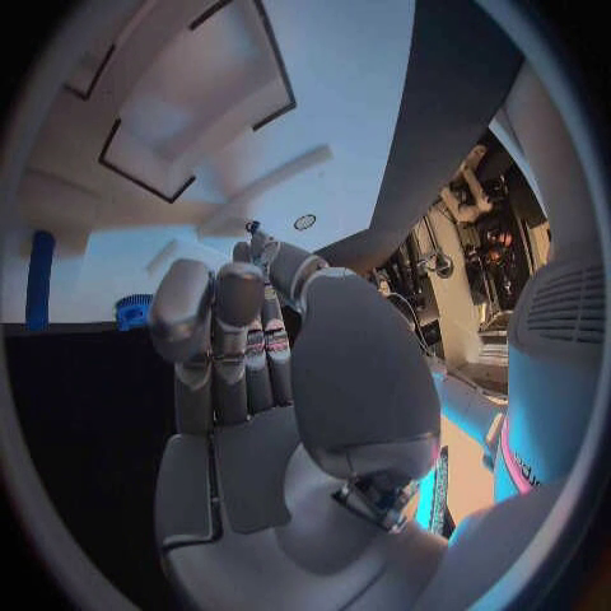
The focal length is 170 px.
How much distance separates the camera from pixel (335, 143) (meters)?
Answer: 0.090 meters
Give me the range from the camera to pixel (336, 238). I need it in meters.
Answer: 0.242 meters
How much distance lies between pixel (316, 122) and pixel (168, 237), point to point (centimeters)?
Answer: 12.0 centimeters
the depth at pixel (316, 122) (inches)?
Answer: 2.9 inches
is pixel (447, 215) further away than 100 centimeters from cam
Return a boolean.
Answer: true
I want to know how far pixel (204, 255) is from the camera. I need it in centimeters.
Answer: 14.6 centimeters
